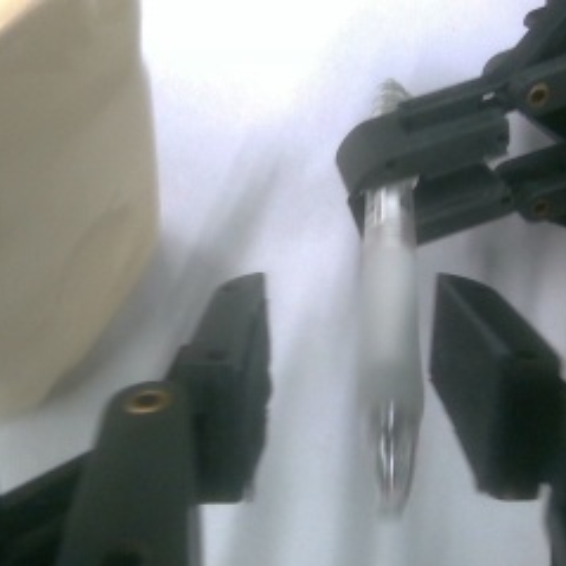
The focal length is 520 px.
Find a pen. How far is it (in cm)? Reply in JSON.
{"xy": [394, 238], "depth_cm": 13.2}
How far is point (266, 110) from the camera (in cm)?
21.2
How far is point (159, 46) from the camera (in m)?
0.216
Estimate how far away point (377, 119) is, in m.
0.133
